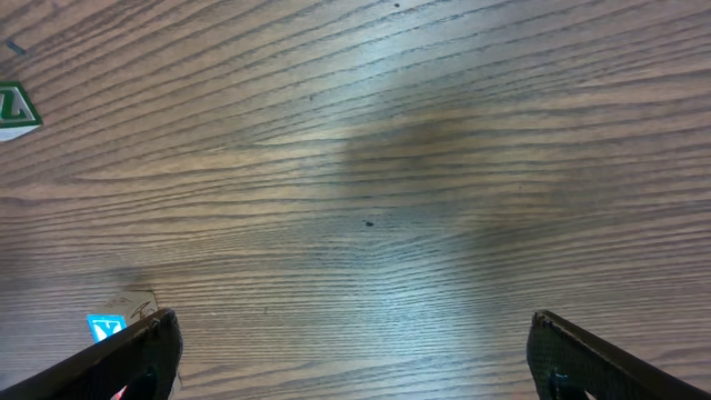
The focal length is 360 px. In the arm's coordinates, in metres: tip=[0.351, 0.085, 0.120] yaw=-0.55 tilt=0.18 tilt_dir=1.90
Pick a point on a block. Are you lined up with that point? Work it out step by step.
Block: at (20, 118)
Spot straight below the gripper: (383, 190)
Error right in the picture ≈ -0.236 m
Error up in the picture ≈ 0.040 m
Picture right, in the arm's axes = (cos(yaw), sin(yaw)) = (cos(-0.55), sin(-0.55)) = (0.853, -0.523)
Picture up, in the arm's axes = (-sin(yaw), cos(yaw)) = (0.523, 0.853)
Move = error right × picture right + error up × picture up = -0.236 × (0.853, -0.523) + 0.040 × (0.523, 0.853) = (-0.180, 0.158) m
Goal = tip + move = (0.351, 0.085) + (-0.180, 0.158) = (0.171, 0.243) m
Length of the move = √((-0.180)² + 0.158²) = 0.240 m
Lined up (within 0.02 m)? 0.240 ≥ 0.02, so no
